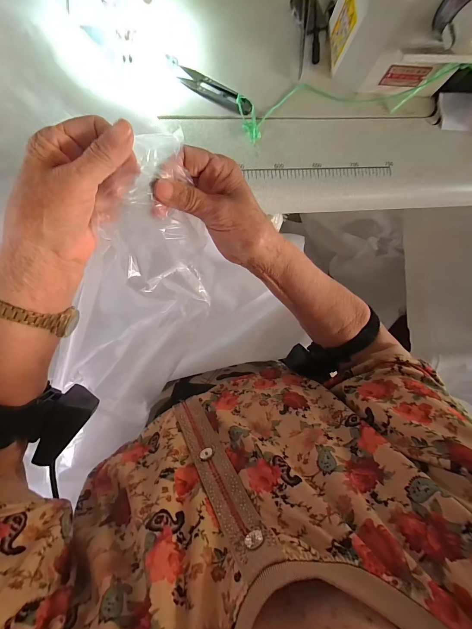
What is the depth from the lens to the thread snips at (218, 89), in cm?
33.3
